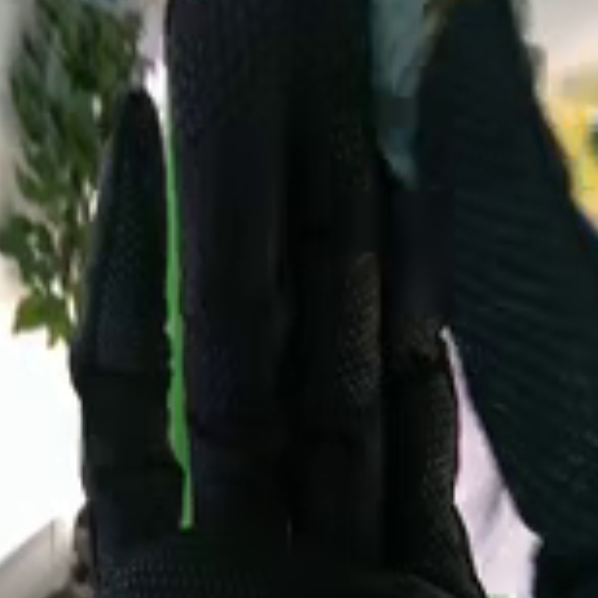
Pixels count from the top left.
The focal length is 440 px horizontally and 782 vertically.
Checking: how far is the surface at [568, 17] from the surface at [44, 203]?
(A) 8 ft
(B) 12 ft
(C) 17 ft
(D) 5 ft
Answer:
(A) 8 ft
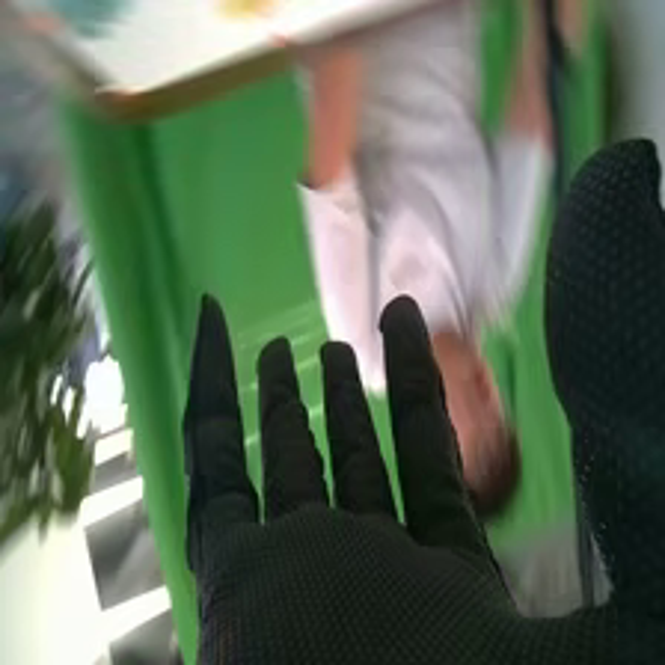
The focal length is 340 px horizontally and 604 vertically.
Checking: how far is the surface at [63, 40] from the surface at [399, 241] in feet? Roughly is fine.
Answer:
2 ft
